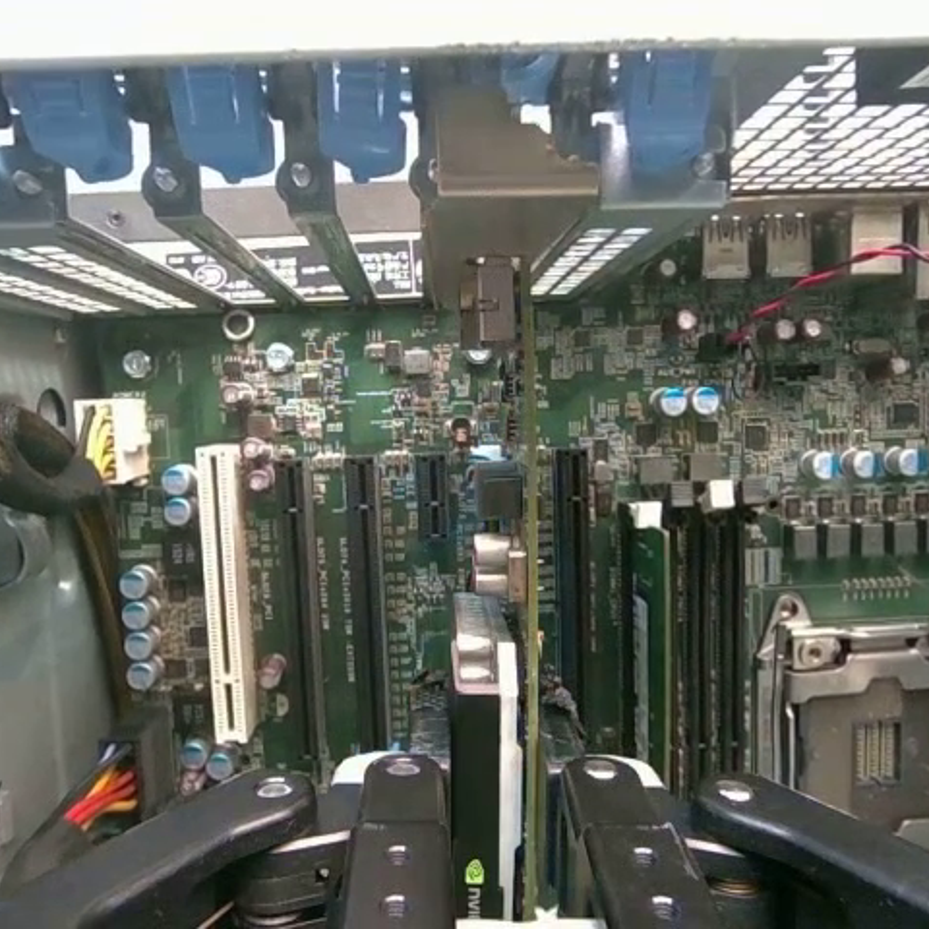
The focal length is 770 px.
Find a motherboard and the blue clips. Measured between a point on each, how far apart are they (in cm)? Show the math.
Motherboard: pixel (740, 388), depth ≈ 22.8 cm
Blue clips: pixel (219, 119), depth ≈ 10.0 cm
Difference in the image plane ≈ 11.9 cm
Depth difference = 22.8 − 10.0 = 12.8 cm
Straight-line distance = √(difference in the image plane² + depth difference²) = √(11.9² + 12.8²) = 17.5 cm
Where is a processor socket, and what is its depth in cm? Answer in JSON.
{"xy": [877, 728], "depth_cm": 23.6}
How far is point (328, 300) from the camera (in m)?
0.218
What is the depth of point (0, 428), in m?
0.164
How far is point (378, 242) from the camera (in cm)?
22.4
